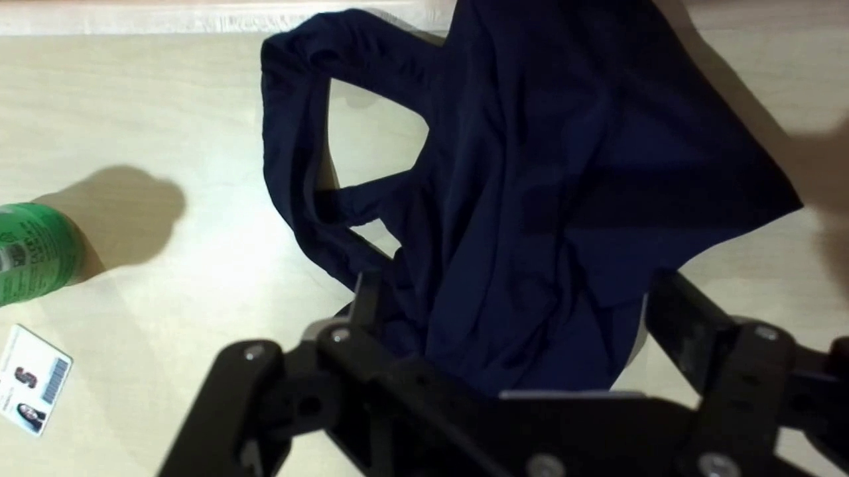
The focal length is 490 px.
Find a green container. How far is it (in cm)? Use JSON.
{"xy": [36, 255], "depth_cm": 31.7}
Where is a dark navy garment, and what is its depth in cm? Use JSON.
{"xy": [524, 153], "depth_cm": 23.3}
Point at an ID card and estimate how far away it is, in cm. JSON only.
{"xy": [36, 381], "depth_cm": 38.7}
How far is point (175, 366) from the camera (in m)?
0.363
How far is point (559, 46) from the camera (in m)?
0.228
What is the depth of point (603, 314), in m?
0.279
